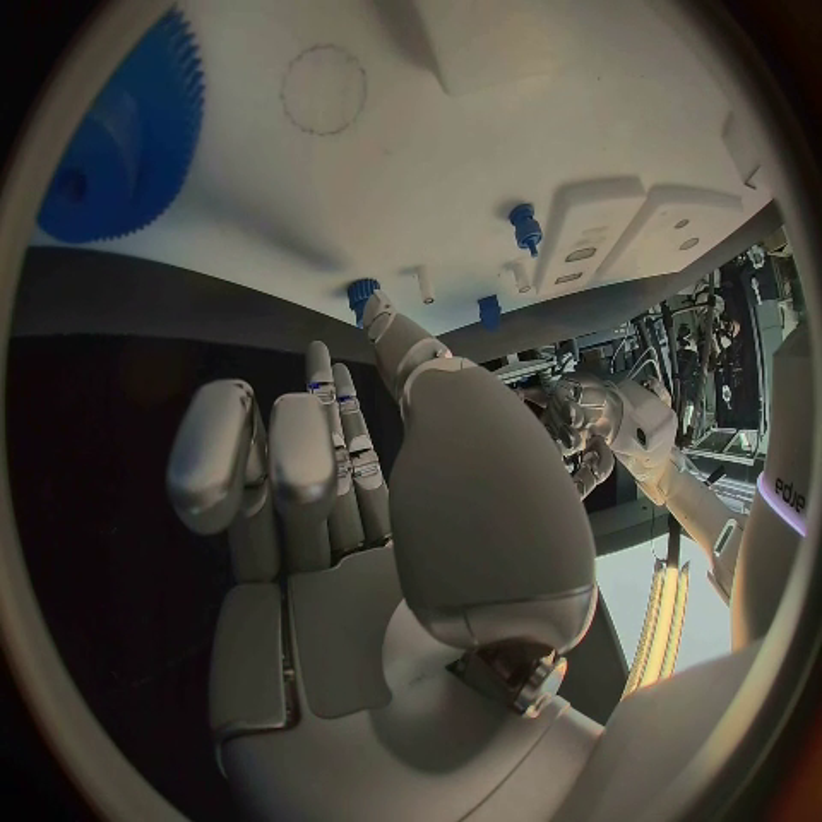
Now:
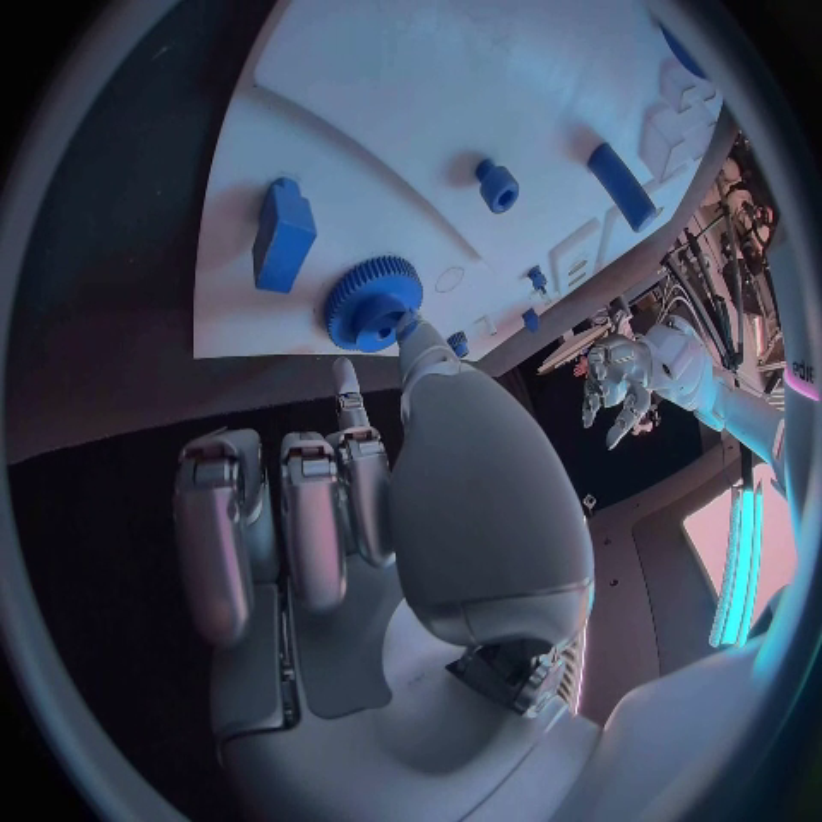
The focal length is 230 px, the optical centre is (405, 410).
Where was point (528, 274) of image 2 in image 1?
[512, 215]
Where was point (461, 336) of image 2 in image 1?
[374, 286]
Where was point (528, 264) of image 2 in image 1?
[520, 188]
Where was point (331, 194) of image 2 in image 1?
out of view
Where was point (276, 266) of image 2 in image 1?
moved
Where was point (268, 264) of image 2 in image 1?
moved
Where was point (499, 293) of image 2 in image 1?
[454, 226]
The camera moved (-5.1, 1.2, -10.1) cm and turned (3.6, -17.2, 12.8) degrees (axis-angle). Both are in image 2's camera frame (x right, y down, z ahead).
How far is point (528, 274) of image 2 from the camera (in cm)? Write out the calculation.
Same point in image 1: (512, 215)
Lens distortion: too large to triangulate
Depth ≈ 18.6 cm
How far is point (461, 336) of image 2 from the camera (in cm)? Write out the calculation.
Same point in image 1: (374, 286)
Lens distortion: too large to triangulate
Depth ≈ 24.2 cm
